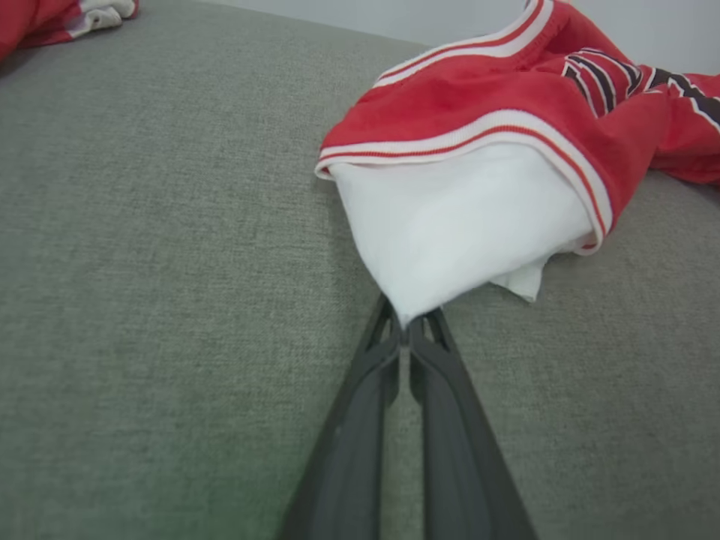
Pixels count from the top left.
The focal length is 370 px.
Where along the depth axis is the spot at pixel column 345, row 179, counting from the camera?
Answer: 150 millimeters
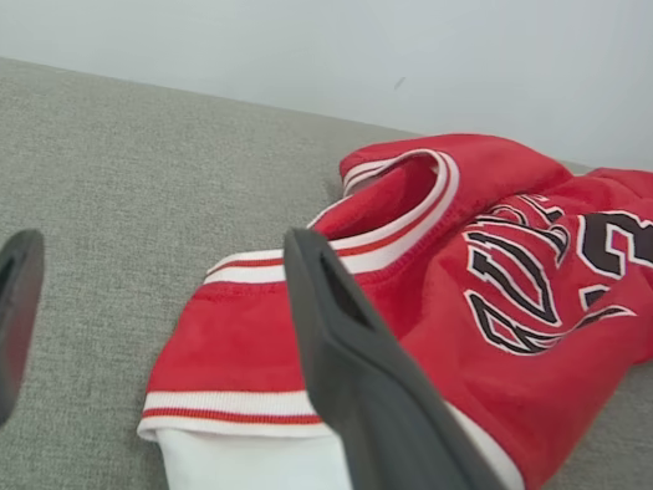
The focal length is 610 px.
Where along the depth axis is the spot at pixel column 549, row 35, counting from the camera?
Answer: 698 millimeters
